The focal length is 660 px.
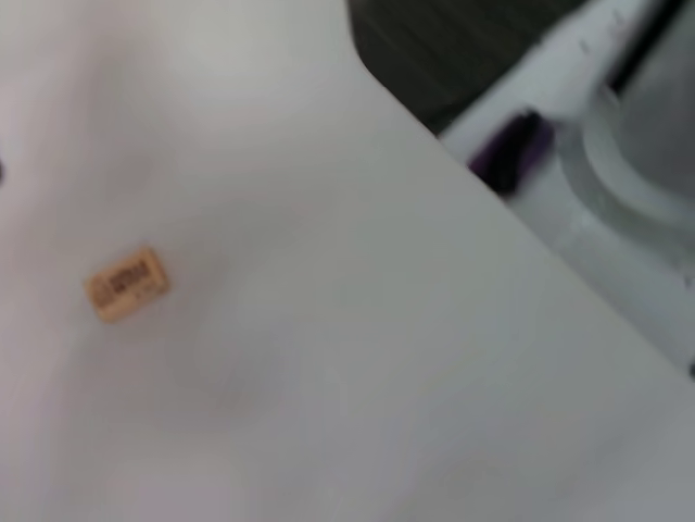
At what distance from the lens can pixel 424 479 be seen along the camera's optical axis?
0.269 metres

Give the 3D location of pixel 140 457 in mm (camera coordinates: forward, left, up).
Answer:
(284, 85, -82)

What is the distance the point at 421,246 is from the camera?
0.941ft

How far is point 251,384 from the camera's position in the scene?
0.932 feet

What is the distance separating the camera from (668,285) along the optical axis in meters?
0.755

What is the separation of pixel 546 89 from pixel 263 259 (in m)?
0.573

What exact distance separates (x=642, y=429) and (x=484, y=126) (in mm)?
527

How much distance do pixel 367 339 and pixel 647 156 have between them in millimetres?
563

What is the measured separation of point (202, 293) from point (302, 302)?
45 millimetres

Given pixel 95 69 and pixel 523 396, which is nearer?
pixel 523 396

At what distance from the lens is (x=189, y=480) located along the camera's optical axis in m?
0.280

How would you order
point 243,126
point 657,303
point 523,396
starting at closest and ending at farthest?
point 523,396, point 243,126, point 657,303

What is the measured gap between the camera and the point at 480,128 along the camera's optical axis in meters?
0.750

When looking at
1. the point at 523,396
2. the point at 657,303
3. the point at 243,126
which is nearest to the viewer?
the point at 523,396

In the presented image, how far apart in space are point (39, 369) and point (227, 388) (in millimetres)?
86

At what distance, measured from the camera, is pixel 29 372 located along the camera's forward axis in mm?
296

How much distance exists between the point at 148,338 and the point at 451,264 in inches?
5.38

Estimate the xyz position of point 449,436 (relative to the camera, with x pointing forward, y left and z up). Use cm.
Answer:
(27.1, -4.4, -7.1)

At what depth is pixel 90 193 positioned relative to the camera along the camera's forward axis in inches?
12.18

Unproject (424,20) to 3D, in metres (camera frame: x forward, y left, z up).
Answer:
(0.837, -0.105, 0.306)

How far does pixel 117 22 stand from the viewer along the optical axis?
1.068ft

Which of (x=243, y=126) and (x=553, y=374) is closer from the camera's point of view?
(x=553, y=374)

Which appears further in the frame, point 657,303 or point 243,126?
point 657,303
